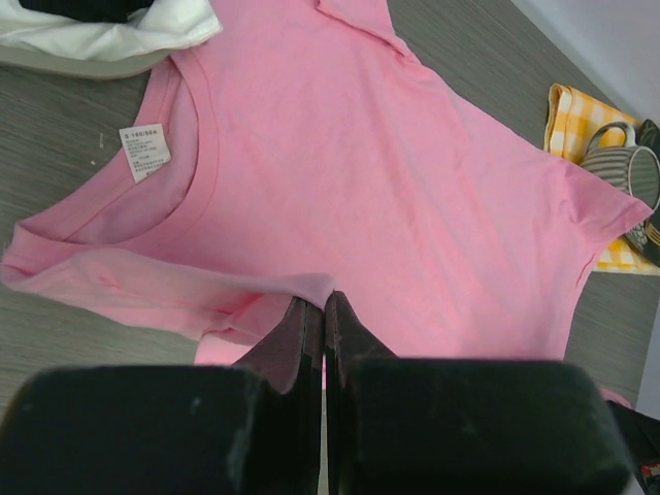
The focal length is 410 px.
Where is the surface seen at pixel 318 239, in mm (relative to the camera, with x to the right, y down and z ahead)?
(-12, -9, 381)

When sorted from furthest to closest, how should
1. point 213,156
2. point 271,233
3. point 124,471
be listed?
point 271,233
point 213,156
point 124,471

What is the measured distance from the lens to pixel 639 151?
50.7 centimetres

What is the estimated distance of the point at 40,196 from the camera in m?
0.279

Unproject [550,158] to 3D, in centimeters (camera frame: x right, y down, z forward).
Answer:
(28.9, -12.1, 53.0)

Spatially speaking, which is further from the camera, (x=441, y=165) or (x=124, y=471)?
(x=441, y=165)

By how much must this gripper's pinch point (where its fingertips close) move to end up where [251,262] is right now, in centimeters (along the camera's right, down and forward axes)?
(-6.6, -0.7, 20.2)

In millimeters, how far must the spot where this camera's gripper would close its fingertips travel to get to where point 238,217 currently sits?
214

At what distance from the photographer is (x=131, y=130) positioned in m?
0.301

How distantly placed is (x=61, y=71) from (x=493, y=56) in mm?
454

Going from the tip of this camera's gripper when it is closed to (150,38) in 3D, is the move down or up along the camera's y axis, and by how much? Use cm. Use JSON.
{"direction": "up", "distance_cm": 14.5}

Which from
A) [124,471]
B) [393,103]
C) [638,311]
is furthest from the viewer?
[638,311]

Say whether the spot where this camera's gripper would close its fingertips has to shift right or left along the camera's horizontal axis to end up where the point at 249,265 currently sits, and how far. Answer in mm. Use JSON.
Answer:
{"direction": "left", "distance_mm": 67}

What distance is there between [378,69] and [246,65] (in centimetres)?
13.7

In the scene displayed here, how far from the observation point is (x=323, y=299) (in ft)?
0.420

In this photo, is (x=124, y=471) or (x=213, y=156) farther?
(x=213, y=156)

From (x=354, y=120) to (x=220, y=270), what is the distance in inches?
7.61

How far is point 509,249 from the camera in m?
0.508

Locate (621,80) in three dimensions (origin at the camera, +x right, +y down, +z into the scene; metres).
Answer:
(0.442, -0.257, 0.609)

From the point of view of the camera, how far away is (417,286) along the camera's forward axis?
0.438 meters

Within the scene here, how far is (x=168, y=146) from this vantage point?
12.49 inches

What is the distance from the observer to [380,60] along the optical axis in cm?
40.7

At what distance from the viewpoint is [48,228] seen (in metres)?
0.282

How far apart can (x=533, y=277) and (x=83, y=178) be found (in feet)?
1.692

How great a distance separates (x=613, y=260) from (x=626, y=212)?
12.3cm

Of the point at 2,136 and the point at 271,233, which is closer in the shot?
the point at 2,136

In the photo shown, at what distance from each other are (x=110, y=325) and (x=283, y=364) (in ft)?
0.903
